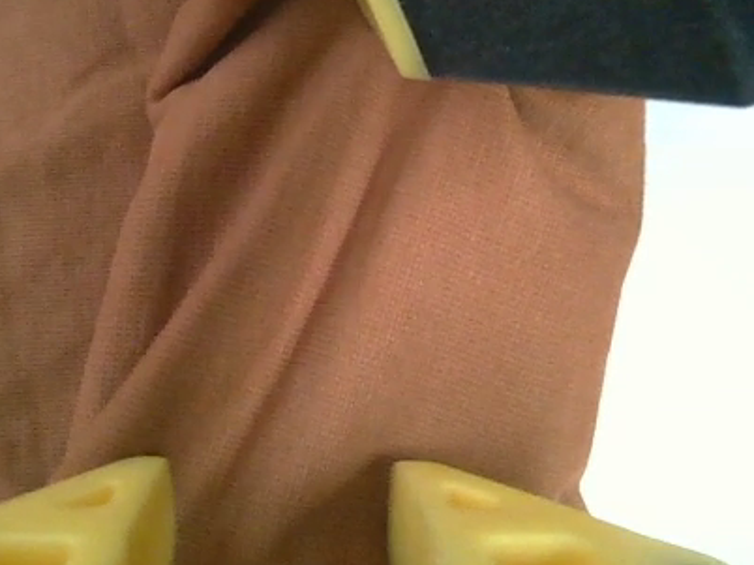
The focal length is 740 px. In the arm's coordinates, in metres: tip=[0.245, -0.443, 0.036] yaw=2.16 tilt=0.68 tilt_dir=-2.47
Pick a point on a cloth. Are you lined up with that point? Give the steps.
Cloth: at (316, 318)
Spot straight below the gripper: (292, 476)
Offset right in the picture ≈ 0.003 m
Offset up in the picture ≈ 0.021 m
Picture right, in the arm's axes = (cos(yaw), sin(yaw)) = (cos(2.16), sin(2.16)) = (-0.556, 0.831)
Picture up, in the arm's axes = (-sin(yaw), cos(yaw)) = (-0.831, -0.556)
Move = offset right × picture right + offset up × picture up = 0.003 × (-0.556, 0.831) + 0.021 × (-0.831, -0.556) = (-0.019, -0.009) m
Target = tip + move = (0.245, -0.443) + (-0.019, -0.009) = (0.226, -0.452) m
Distance to move = √((-0.019)² + (-0.009)²) = 0.021 m
Lined up (within 0.02 m)? 0.021 ≥ 0.02, so no
